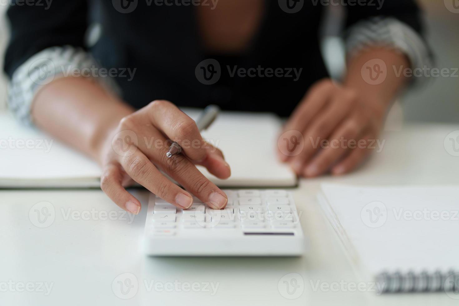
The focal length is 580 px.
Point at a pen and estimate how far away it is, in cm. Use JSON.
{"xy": [200, 125], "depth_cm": 46.1}
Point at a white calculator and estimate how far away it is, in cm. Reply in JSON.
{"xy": [227, 226], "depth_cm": 36.5}
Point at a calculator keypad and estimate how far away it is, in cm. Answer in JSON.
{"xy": [230, 215], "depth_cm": 37.8}
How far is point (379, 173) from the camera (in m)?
0.483
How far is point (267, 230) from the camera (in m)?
0.363
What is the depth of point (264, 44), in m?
0.619
